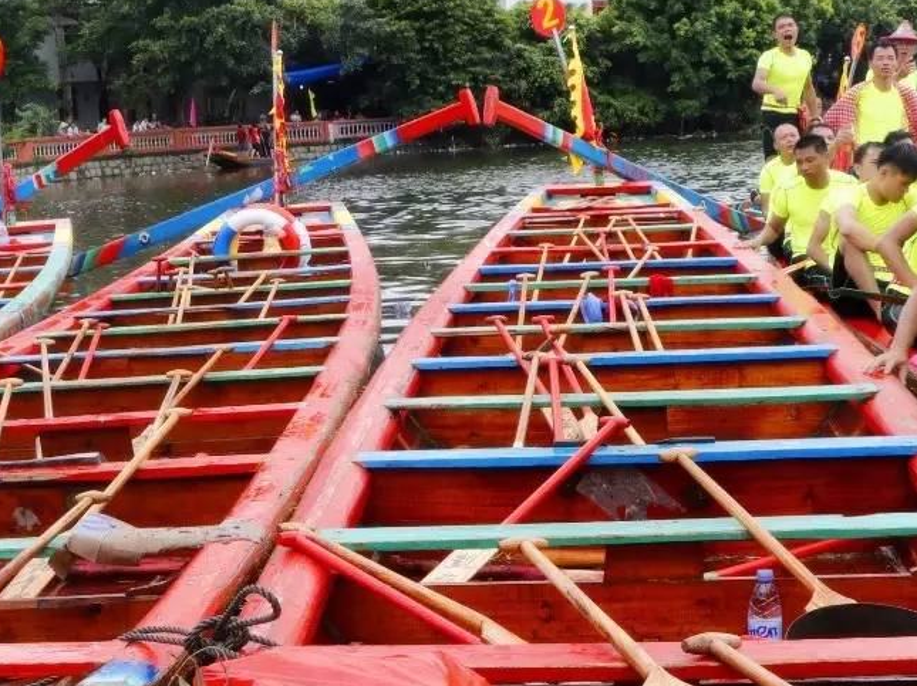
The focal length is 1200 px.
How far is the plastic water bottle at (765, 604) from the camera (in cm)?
313.9
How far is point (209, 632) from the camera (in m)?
2.604
